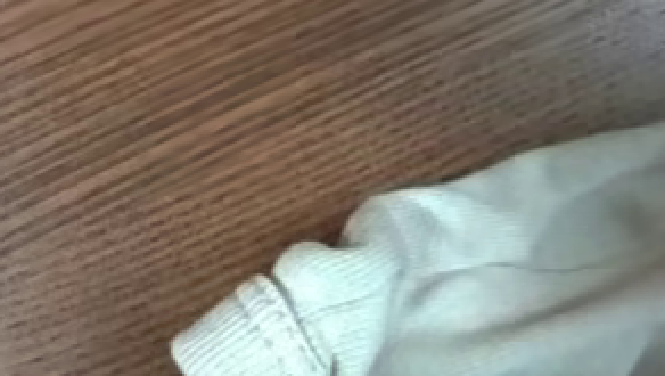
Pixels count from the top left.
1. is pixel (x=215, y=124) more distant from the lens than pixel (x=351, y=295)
Yes
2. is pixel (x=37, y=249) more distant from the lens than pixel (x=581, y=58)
No
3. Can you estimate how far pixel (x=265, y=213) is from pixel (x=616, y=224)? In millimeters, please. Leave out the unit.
57
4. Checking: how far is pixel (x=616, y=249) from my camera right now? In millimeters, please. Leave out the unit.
121
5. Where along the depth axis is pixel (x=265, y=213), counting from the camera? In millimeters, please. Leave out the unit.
126
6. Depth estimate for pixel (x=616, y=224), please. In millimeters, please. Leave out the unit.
122
